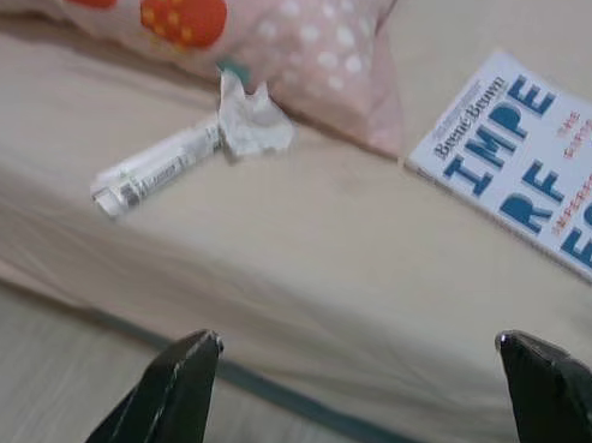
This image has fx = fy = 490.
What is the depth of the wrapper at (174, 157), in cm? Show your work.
Physical span ≈ 12.6 cm
Edge pixels: (95, 203), (220, 132)
Apparent span = sqrt((220 - 95)^2 + (203 - 132)^2) = 144 px
Distance from the camera = focal length * physical span / apparent span = 490 * 12.6 / 144 = 42.9 cm
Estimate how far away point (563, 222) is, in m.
0.434
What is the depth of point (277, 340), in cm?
44.0
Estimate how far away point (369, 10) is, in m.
0.451
